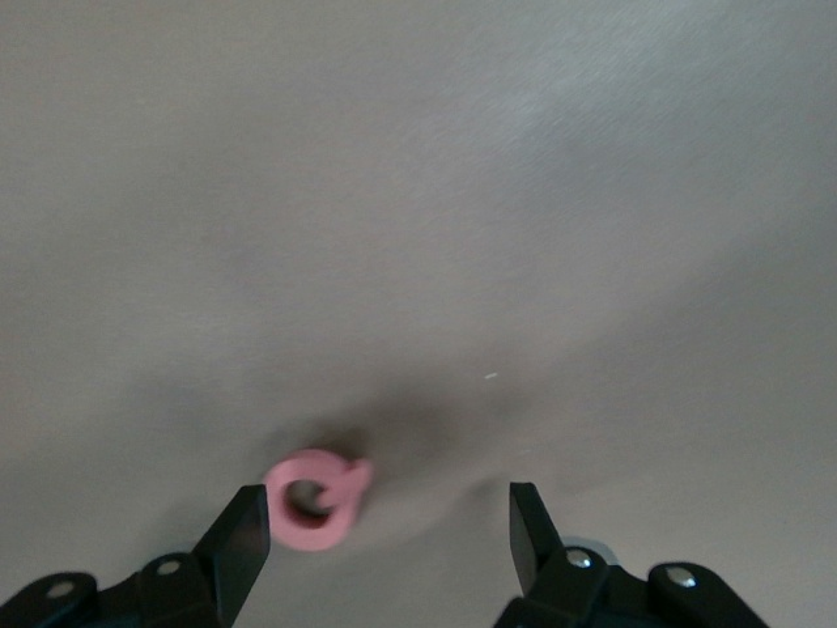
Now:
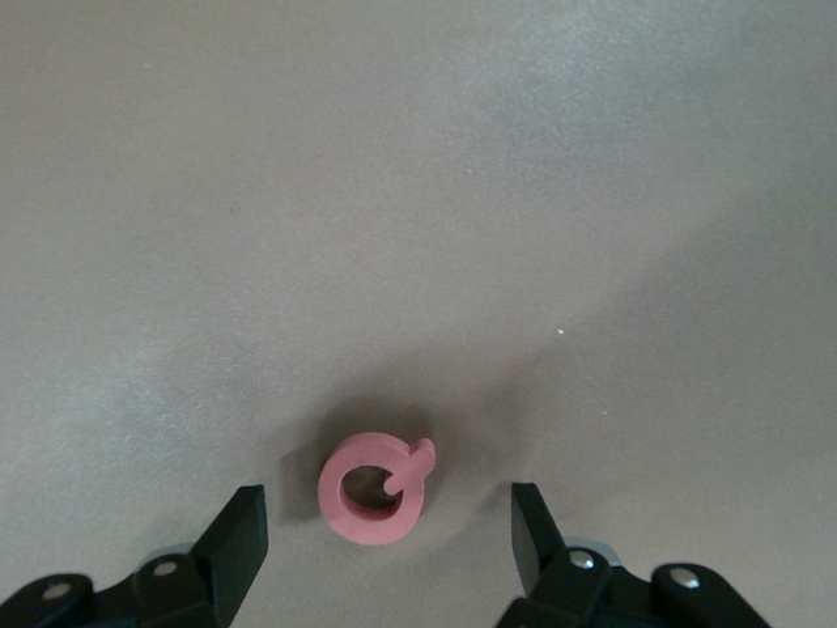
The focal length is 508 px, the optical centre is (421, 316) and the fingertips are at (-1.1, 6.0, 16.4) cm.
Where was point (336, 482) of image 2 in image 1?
[277, 492]
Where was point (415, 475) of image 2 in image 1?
[349, 491]
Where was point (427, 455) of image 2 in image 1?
[360, 475]
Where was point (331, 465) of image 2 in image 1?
[274, 476]
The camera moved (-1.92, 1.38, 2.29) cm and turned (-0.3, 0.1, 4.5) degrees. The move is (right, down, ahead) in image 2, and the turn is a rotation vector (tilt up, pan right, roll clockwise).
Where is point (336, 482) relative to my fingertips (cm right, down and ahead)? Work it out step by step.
In image 1: (277, 492)
Lens distortion: small
With the camera's turn undone = (277, 492) rotated by (0.3, -0.1, -4.5) degrees = (290, 500)
Parallax in x = 290 - 336 = -46 px
Pixels from centre = 290 - 421 = -131 px
Depth = (focal length * move right - pixels from centre * move ahead) / parallax = (508 * (-1.92) - (-131) * 2.29) / (-46) = (-975.36 - (-299.99)) / (-46) = -675.37 / (-46) = 14.7 cm
Right of the camera = (x - centre x) * depth / focal length = (336 - 421) * 14.7 / 508 = -2.5 cm
Down from the camera = (y - centre y) * depth / focal length = (482 - 316) * 14.7 / 508 = 4.8 cm
From the fingertips = (right, down, depth) - fingertips = (-2.5, 4.8, 14.7) - (-1.1, 6.0, 16.4) = (-1.4, -1.2, -1.7) cm
If I closed now, would that point be between the fingertips? maybe
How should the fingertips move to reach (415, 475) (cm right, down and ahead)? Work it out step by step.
In image 1: (349, 491)
Lens distortion: small
With the camera's turn undone = (349, 491) rotated by (0.3, -0.1, -4.5) degrees = (362, 493)
Parallax in x = 362 - 415 = -53 px
Pixels from centre = 362 - 421 = -59 px
Depth = (focal length * move right - pixels from centre * move ahead) / parallax = (508 * (-1.92) - (-59) * 2.29) / (-53) = (-975.36 - (-135.11)) / (-53) = -840.25 / (-53) = 15.9 cm
Right of the camera = (x - centre x) * depth / focal length = (415 - 421) * 15.9 / 508 = -0.2 cm
Down from the camera = (y - centre y) * depth / focal length = (475 - 316) * 15.9 / 508 = 5.0 cm
From the fingertips = (right, down, depth) - fingertips = (-0.2, 5.0, 15.9) - (-1.1, 6.0, 16.4) = (0.9, -1.0, -0.5) cm
If I closed now, would that point be between the fingertips? maybe
